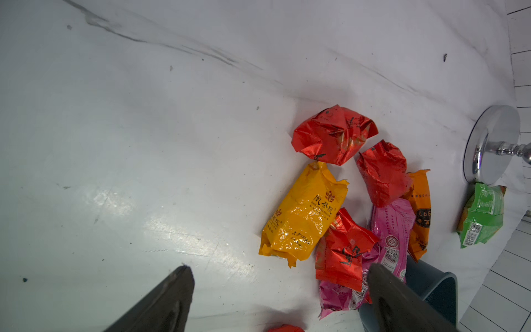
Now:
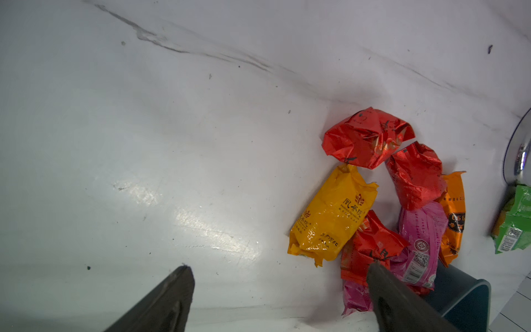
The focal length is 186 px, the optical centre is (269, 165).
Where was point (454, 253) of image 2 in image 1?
[423, 248]
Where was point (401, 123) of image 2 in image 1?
[366, 120]
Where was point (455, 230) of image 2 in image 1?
[423, 225]
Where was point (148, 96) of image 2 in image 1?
[100, 86]
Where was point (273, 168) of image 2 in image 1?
[242, 166]
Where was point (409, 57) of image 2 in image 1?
[373, 60]
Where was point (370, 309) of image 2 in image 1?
[345, 308]
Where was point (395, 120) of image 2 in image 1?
[359, 117]
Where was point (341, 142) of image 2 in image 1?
[310, 139]
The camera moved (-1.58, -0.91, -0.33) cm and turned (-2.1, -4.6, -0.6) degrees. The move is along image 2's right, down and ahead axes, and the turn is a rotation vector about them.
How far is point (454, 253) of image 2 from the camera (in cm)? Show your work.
Match in image 1: (423, 248)
Lens distortion: small
Corrected for the turn = (423, 248) rotated by (2.1, 4.6, 0.6) degrees = (446, 247)
Shift in x = 446 − 454 = -8 px, too small to triangulate
Depth ≈ 27.1 cm
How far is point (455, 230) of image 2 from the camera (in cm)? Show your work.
Match in image 1: (423, 225)
Lens distortion: small
Corrected for the turn = (423, 225) rotated by (2.1, 4.6, 0.6) degrees = (447, 223)
Shift in x = 447 − 455 = -8 px, too small to triangulate
Depth ≈ 26.1 cm
